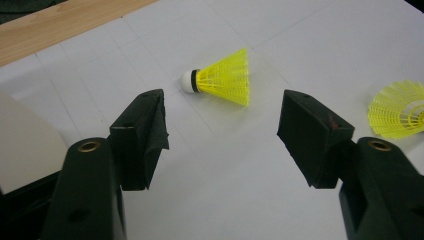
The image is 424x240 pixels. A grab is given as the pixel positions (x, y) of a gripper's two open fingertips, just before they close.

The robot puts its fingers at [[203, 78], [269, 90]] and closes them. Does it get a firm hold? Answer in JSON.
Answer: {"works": false, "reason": "slips"}

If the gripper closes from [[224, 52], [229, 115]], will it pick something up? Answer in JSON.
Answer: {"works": true}

